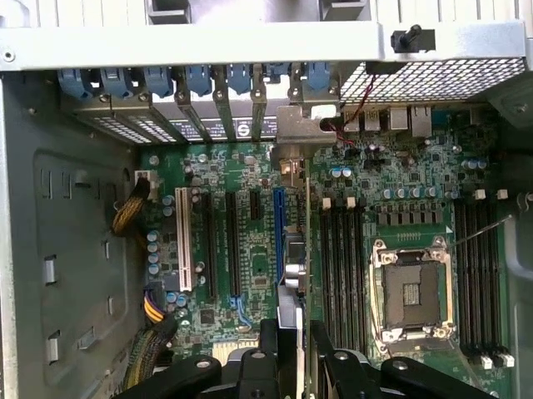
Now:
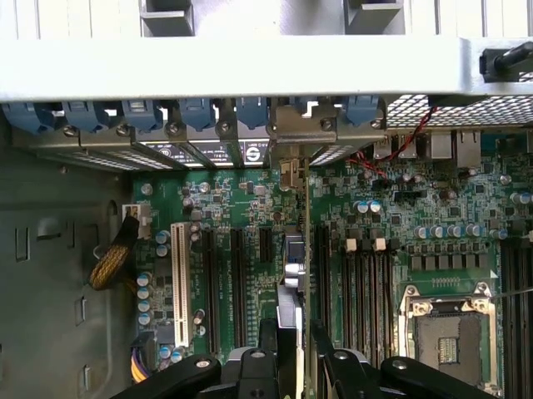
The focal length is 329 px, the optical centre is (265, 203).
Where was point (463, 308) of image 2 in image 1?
[423, 258]
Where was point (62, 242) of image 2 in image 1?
[91, 193]
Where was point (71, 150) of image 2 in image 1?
[103, 113]
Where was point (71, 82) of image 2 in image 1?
[116, 54]
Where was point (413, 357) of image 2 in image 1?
[382, 300]
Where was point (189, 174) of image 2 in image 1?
[189, 147]
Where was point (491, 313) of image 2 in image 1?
[447, 262]
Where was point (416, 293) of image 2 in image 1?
[384, 246]
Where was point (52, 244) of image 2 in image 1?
[85, 192]
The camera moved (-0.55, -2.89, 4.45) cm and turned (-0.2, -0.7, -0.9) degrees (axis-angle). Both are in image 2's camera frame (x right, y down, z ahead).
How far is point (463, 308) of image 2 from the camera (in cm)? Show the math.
Same point in image 1: (423, 258)
Lens distortion: small
With the camera's turn undone = (423, 258) rotated by (0.2, 0.7, 0.9) degrees = (427, 260)
Disparity in y = 260 - 308 = -48 px
Pixels from centre = 260 - 203 = 57 px
Depth = (focal length * move down - pixels from centre * move ahead) / disparity = (329 * (-2.89) - 57 * 4.45) / (-48) = (-950.81 - 253.65) / (-48) = -1204.46 / (-48) = 25.1 cm
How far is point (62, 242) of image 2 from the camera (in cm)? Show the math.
Same point in image 1: (91, 193)
Lens distortion: small
With the camera's turn undone = (91, 193) rotated by (0.2, 0.7, 0.9) degrees = (96, 189)
Disparity in y = 189 - 242 = -53 px
Pixels from centre = 189 - 203 = -14 px
Depth = (focal length * move down - pixels from centre * move ahead) / disparity = (329 * (-2.89) - (-14) * 4.45) / (-53) = (-950.81 - (-62.3)) / (-53) = -888.51 / (-53) = 16.8 cm
